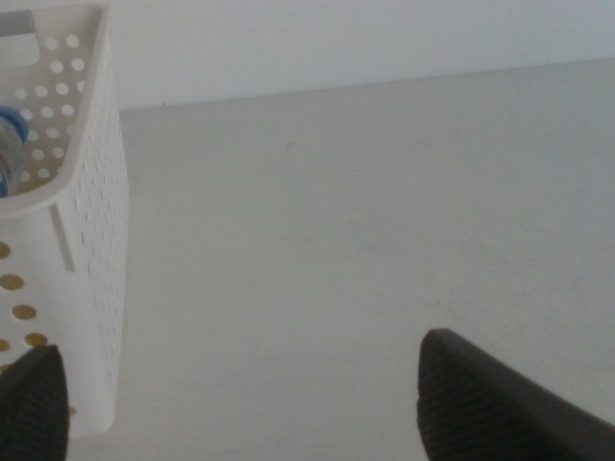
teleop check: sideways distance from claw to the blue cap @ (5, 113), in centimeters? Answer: My estimate is 17 centimeters to the left.
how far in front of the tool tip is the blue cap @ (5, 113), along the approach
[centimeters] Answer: Something like 33 centimeters.
